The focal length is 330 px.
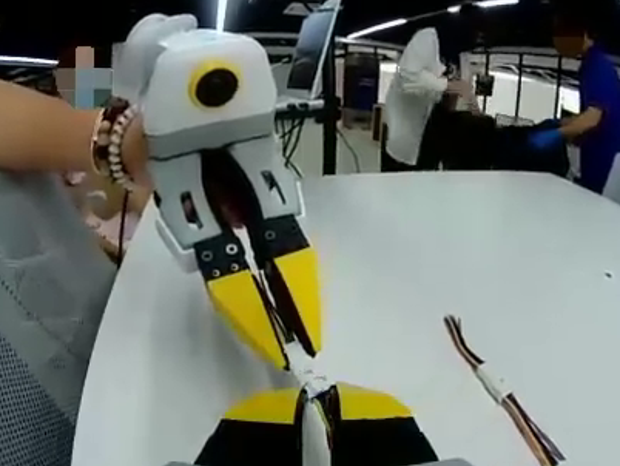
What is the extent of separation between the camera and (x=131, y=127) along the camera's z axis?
0.197 metres

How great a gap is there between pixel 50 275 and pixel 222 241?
0.699 ft

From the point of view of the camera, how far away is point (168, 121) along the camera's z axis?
0.152m

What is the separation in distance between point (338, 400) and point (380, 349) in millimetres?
140

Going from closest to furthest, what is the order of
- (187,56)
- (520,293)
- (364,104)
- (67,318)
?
(187,56) → (67,318) → (520,293) → (364,104)

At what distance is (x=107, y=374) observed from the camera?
19.0 cm

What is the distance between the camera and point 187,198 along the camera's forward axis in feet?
0.551

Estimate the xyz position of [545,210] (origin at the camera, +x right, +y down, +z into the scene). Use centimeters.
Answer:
(47.3, -4.9, 53.3)

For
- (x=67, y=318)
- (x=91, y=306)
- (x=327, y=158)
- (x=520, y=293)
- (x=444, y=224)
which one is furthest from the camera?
(x=327, y=158)

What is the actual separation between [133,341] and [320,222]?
289mm

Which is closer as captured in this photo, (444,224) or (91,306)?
(91,306)

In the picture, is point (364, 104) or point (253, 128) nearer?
point (253, 128)

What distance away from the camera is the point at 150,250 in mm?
365

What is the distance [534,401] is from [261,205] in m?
0.224

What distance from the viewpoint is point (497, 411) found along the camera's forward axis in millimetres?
165

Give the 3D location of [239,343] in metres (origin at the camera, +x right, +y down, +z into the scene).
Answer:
(-0.053, 0.083, 0.233)

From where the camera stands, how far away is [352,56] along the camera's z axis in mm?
5385

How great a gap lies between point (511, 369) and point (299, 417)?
19.4 centimetres

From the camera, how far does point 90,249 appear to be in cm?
29.7

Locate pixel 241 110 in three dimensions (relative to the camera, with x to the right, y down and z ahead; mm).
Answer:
(-38, -68, 169)

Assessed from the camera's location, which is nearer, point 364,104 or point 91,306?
point 91,306

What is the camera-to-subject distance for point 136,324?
243mm

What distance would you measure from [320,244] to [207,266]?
0.813 ft
